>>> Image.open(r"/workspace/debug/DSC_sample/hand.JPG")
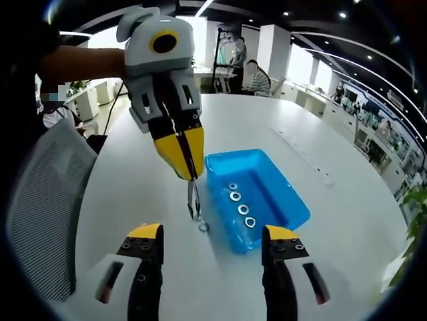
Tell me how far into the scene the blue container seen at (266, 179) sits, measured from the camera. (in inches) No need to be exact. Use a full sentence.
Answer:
The distance between the lens and the blue container seen at (266, 179) is 10 in.
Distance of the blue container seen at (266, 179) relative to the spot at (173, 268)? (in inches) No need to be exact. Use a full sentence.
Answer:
Going straight from the spot at (173, 268) to the blue container seen at (266, 179) covers 9 in.
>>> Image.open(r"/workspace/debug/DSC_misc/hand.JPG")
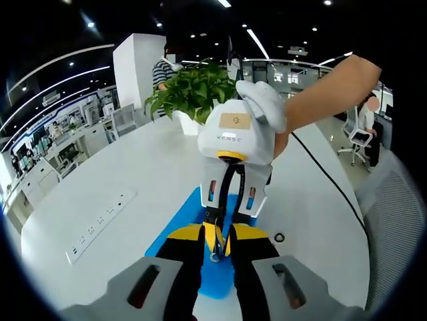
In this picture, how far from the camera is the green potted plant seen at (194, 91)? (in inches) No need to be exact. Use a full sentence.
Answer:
In this image, the depth of the green potted plant seen at (194, 91) is roughly 18 in.
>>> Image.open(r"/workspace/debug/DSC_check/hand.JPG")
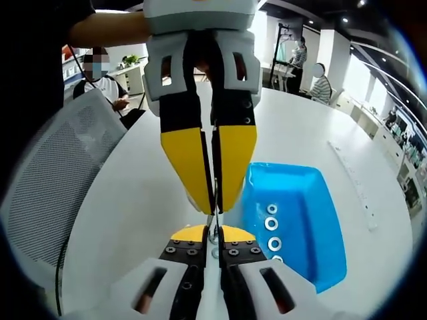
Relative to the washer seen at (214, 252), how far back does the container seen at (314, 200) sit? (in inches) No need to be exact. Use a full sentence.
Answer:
Relative to the camera, the container seen at (314, 200) is deeper than the washer seen at (214, 252) by 1 in.
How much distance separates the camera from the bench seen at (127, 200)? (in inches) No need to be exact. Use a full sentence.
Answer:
The depth of the bench seen at (127, 200) is 7 in.
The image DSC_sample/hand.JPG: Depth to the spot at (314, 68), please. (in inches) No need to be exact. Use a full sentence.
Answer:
From where the picture was taken, the spot at (314, 68) is about 126 in away.
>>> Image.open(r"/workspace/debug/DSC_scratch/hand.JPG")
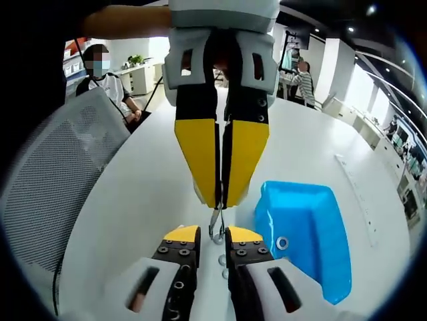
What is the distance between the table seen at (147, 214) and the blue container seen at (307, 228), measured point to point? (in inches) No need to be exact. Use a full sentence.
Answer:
The Euclidean distance from the table seen at (147, 214) to the blue container seen at (307, 228) measures 9 in.
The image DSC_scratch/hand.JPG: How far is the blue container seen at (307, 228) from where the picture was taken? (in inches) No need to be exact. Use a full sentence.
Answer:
Measured from the camera, the blue container seen at (307, 228) is 6 in away.
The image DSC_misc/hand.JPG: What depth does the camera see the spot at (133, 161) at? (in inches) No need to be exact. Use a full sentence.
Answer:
By my estimate, the spot at (133, 161) is 19 in from the camera.
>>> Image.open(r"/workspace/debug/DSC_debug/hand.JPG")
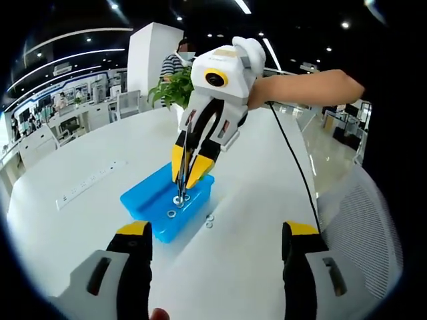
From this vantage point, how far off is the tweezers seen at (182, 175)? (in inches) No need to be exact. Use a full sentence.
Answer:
From the viewpoint of this photo, the tweezers seen at (182, 175) are 7 in away.
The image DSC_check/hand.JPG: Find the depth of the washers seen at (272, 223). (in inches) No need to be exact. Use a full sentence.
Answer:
The scene depth at the washers seen at (272, 223) is 6 in.
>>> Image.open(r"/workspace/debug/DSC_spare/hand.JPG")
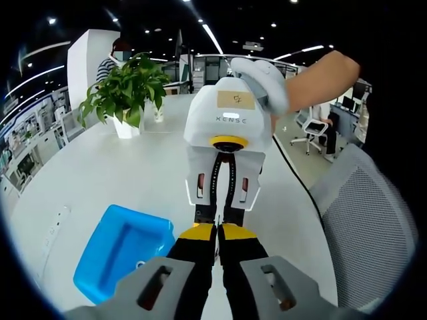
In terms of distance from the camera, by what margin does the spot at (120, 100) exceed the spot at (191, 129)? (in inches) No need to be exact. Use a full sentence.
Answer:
The distance from the camera to the spot at (120, 100) minus the distance to the spot at (191, 129) comes out to 11 in.
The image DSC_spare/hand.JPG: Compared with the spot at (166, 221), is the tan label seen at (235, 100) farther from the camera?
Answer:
no
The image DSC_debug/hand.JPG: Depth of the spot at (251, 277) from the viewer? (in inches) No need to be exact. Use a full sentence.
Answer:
The range from the camera to the spot at (251, 277) is 6 in.
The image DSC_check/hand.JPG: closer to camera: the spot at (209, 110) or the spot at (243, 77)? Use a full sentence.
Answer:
When the spot at (209, 110) and the spot at (243, 77) are compared by distance to the camera, the closer is the spot at (243, 77).
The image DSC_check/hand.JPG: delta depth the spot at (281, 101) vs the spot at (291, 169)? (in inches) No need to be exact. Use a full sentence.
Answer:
The depth of the spot at (281, 101) exceeds that of the spot at (291, 169) by 13 in.
